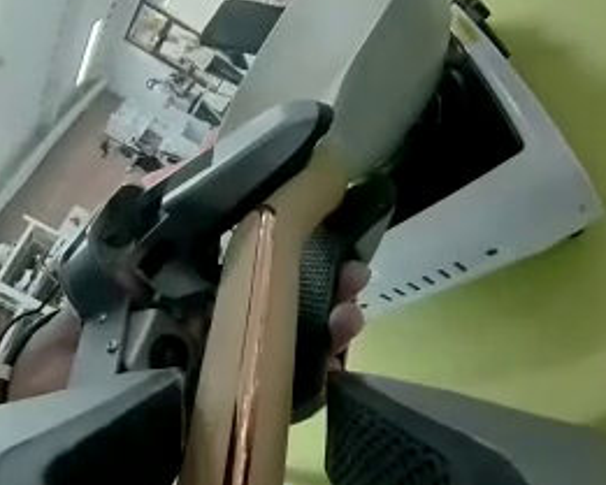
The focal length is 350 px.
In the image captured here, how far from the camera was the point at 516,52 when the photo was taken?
1.034ft

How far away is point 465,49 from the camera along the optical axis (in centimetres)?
26.2

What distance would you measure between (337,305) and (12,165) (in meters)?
6.143

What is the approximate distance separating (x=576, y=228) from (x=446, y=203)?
0.264 feet

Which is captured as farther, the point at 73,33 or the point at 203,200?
the point at 73,33

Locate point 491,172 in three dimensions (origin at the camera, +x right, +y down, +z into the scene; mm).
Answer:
(116, -41, 205)

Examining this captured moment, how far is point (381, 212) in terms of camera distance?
166mm

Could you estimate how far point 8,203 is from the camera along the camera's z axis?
396.7cm

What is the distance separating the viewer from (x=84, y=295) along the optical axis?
13.7 cm

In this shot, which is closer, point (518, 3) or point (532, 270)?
point (532, 270)

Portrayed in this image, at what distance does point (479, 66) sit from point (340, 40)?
0.153 metres

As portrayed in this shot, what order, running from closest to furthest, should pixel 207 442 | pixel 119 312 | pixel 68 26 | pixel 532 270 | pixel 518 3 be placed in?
pixel 207 442 < pixel 119 312 < pixel 532 270 < pixel 518 3 < pixel 68 26

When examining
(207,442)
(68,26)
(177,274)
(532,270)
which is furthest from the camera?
(68,26)

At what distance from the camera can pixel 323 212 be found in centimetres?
15.1

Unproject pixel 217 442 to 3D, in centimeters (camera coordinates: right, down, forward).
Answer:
(-2.0, 5.0, 8.1)

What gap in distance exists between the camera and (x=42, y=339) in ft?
0.525

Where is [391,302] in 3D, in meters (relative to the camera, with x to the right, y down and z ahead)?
(0.069, 0.048, 0.277)

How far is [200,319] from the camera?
167 millimetres

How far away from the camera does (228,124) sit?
38.8 centimetres

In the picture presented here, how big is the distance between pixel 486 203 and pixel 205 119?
18.357 feet

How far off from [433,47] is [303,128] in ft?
0.366

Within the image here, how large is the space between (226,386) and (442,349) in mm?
220

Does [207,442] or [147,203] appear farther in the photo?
[147,203]
